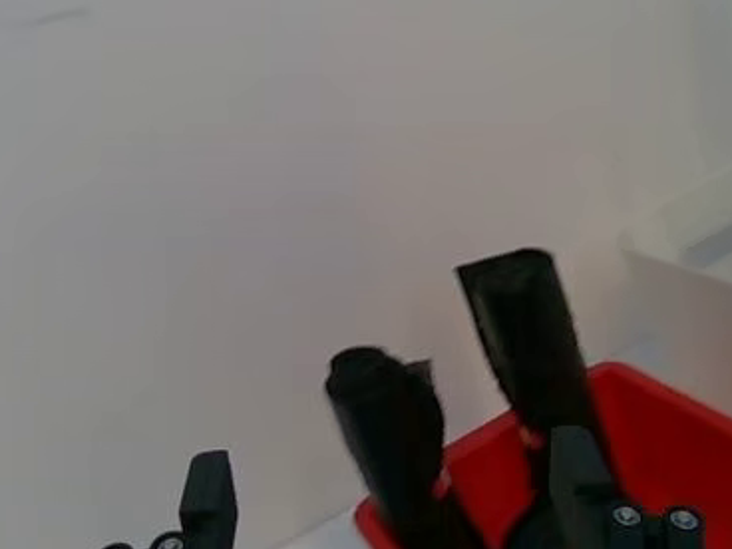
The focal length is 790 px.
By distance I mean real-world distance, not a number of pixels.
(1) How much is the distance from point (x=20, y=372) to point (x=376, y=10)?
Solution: Approximately 29cm
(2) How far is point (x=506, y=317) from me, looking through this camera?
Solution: Approximately 38cm
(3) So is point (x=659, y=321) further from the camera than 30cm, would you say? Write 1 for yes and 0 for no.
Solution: 1
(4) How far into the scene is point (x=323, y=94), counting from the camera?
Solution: Approximately 46cm
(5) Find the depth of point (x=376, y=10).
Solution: Approximately 46cm
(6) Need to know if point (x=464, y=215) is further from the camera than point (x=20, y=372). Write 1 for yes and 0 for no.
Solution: 1
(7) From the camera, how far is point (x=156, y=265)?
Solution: Approximately 44cm
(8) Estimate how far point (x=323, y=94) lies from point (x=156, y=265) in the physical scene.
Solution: Approximately 14cm
